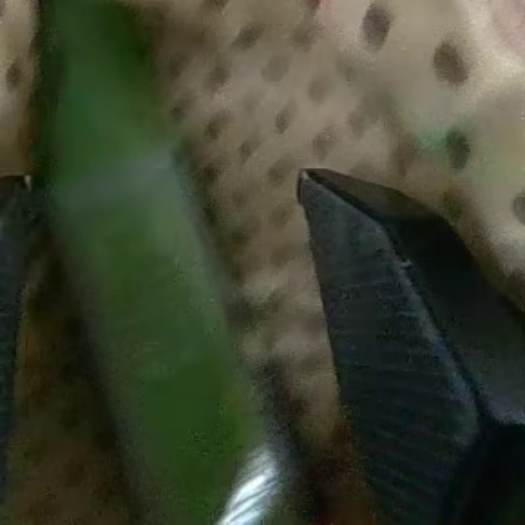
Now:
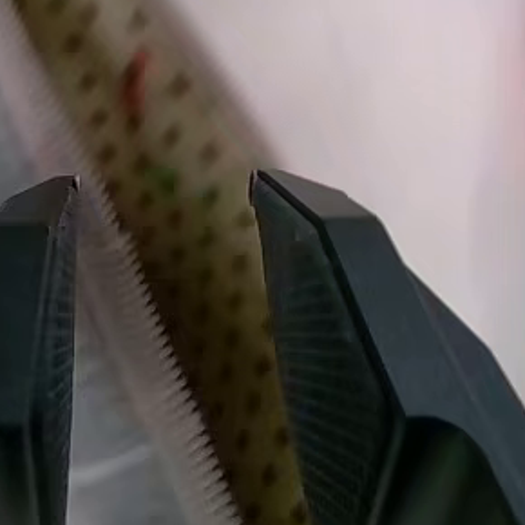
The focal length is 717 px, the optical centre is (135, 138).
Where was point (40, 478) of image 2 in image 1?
on the gripper
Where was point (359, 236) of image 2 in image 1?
on the gripper
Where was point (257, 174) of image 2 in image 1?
on the gripper
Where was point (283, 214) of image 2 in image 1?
on the gripper
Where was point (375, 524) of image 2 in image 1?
on the gripper
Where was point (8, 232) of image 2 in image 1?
on the gripper
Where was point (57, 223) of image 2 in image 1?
on the gripper
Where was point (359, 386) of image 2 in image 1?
on the gripper
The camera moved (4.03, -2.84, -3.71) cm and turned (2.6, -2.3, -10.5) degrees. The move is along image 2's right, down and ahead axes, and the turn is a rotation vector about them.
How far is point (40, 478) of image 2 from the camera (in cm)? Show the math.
In image 1: it moves with the camera, so can't triangulate
Estimated depth ≈ 6.2 cm
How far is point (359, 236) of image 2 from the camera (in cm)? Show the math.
In image 1: it moves with the camera, so can't triangulate
Estimated depth ≈ 7.4 cm
